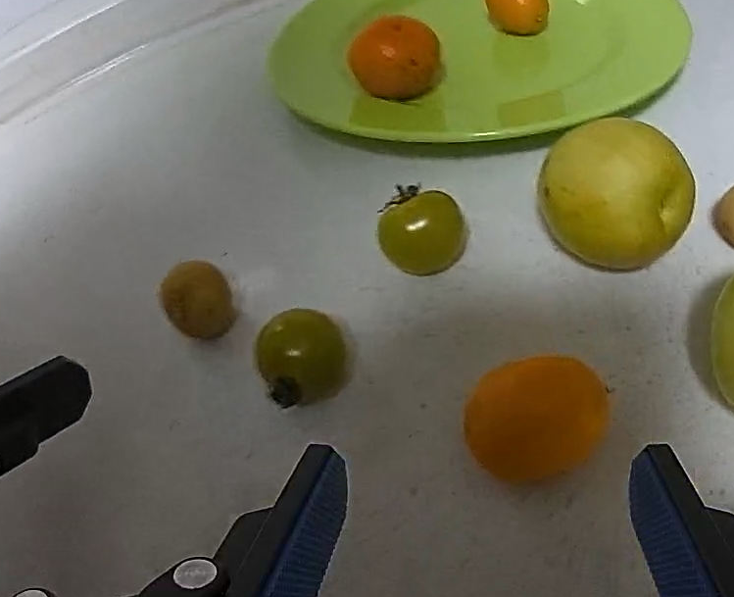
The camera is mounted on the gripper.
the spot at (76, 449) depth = 20.1 cm
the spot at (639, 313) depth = 18.0 cm
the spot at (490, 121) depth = 23.6 cm
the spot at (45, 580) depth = 17.0 cm
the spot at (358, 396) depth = 18.8 cm
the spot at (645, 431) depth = 15.5 cm
